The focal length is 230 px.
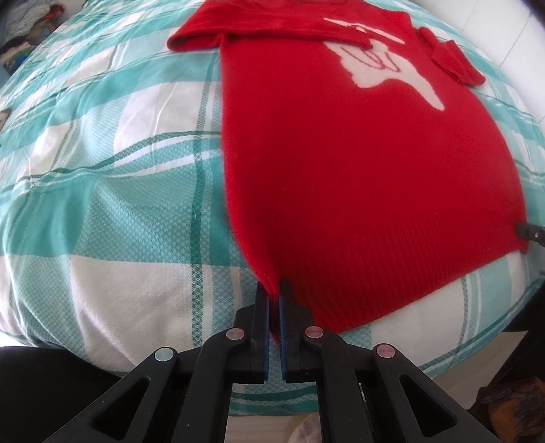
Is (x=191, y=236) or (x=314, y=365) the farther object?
(x=191, y=236)

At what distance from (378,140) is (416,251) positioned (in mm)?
80

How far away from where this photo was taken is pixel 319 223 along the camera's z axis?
12.2 centimetres

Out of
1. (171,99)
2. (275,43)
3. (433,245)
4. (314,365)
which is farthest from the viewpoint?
(275,43)

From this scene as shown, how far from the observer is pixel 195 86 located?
0.17 metres

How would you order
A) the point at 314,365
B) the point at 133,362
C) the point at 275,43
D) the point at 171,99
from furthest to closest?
the point at 275,43
the point at 171,99
the point at 133,362
the point at 314,365

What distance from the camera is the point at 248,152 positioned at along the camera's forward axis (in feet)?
0.44

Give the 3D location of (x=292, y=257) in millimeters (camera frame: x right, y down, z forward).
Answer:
(10, 18, 116)

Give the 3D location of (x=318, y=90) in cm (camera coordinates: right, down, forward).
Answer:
(3.7, -10.6, 16.1)

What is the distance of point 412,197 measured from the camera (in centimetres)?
12.9

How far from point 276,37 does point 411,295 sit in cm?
27.3

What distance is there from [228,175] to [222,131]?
40mm

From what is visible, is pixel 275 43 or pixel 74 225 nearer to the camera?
pixel 74 225

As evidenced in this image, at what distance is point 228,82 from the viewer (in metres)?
0.16

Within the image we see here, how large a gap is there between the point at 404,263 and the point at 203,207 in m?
0.12

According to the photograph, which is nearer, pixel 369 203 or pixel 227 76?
pixel 369 203

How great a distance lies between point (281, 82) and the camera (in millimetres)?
165

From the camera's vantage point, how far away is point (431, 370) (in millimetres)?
99

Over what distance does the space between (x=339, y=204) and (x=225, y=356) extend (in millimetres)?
97

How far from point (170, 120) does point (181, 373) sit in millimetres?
164

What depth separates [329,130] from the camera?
0.14 meters

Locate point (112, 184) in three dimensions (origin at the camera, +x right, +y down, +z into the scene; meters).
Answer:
(-0.104, -0.025, 0.122)

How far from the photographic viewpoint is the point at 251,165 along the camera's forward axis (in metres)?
0.13
